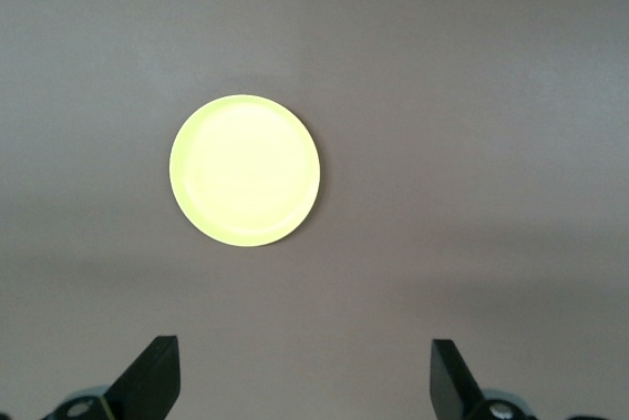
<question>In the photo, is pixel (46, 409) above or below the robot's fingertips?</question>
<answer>below</answer>
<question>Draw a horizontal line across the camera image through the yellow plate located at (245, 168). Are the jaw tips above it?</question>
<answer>no</answer>
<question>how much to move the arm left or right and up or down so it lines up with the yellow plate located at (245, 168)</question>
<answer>102 mm to the left; 47 mm up</answer>
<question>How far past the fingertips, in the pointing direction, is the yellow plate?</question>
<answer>383 mm</answer>
